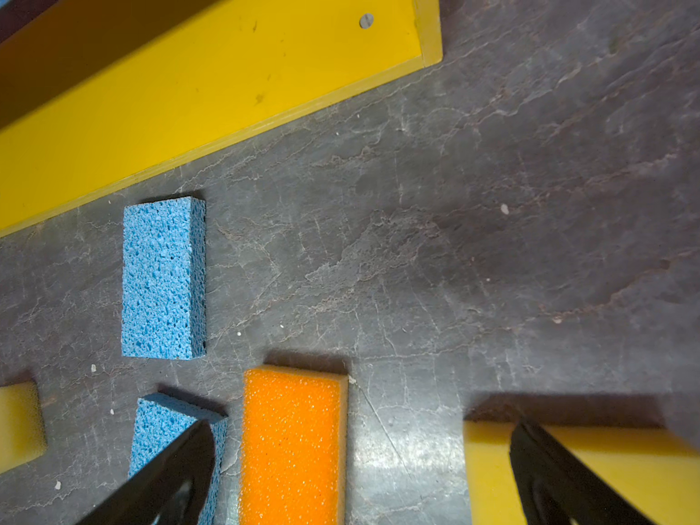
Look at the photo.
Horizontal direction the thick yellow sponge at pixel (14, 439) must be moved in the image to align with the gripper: right.
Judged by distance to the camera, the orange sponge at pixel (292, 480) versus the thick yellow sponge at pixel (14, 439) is closer.
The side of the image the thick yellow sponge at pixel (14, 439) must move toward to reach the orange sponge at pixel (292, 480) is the right.
